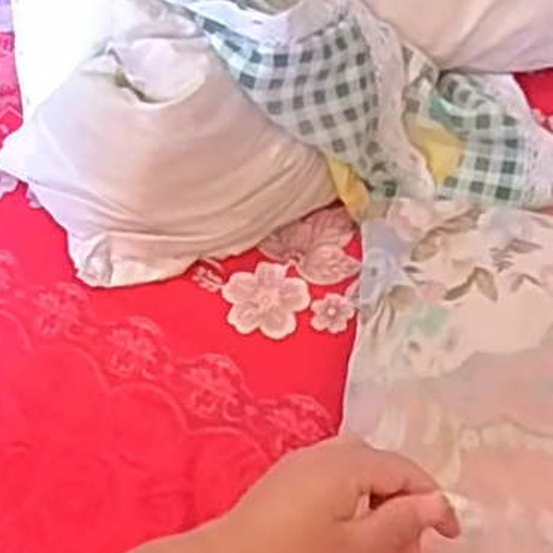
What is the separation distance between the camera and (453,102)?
837mm

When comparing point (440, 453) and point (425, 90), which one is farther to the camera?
point (425, 90)

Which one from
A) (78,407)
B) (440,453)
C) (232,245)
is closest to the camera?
(440,453)

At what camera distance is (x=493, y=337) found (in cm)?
66.4

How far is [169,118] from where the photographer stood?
0.717m

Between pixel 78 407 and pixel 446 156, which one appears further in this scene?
pixel 446 156

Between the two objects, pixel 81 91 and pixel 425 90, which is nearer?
pixel 81 91

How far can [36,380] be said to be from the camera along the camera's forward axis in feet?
2.408

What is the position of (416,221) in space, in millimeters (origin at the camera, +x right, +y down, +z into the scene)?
(111, -45, 767)

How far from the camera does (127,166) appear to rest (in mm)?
729

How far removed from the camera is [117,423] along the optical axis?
71.3 centimetres

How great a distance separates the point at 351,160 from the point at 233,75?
0.443 feet

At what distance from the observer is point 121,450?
70.1cm

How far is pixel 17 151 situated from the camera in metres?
0.831

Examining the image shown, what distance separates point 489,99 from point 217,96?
25.8 cm

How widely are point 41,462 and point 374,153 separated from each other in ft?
1.254

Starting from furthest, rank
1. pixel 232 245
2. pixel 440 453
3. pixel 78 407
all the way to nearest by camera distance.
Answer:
1. pixel 232 245
2. pixel 78 407
3. pixel 440 453

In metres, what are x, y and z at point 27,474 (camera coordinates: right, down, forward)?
(-0.180, 0.142, 0.685)

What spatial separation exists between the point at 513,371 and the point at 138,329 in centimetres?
29.4

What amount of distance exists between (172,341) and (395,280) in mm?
182

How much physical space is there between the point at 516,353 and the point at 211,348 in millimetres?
235

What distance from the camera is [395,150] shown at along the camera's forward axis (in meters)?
0.839

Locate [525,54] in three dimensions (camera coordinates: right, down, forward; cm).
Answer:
(22.8, -20.5, 86.9)
